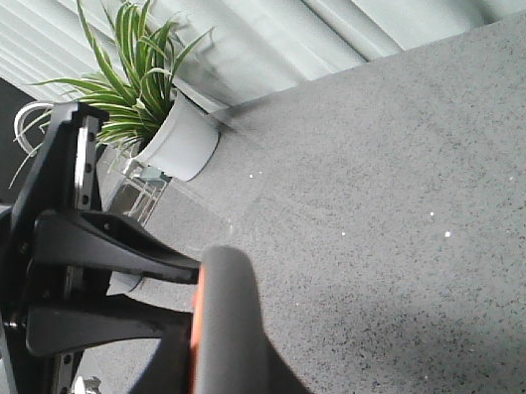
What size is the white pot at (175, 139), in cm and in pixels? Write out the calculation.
Real span ≈ 15.3 cm
Opposite edges: (164, 171), (202, 111)
Apparent span = √((202 - 164)² + (171 - 111)²) = 71 px
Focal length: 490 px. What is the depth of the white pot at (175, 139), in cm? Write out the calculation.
Depth = focal length × real span / apparent span = 490 × 15.3 / 71 = 105.6 cm
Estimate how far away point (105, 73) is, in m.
0.89
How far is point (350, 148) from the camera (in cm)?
62.8
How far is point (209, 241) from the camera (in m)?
0.84
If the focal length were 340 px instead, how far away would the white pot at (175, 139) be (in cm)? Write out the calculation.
Depth = focal length × real span / apparent span = 340 × 15.3 / 71 = 73.3 cm
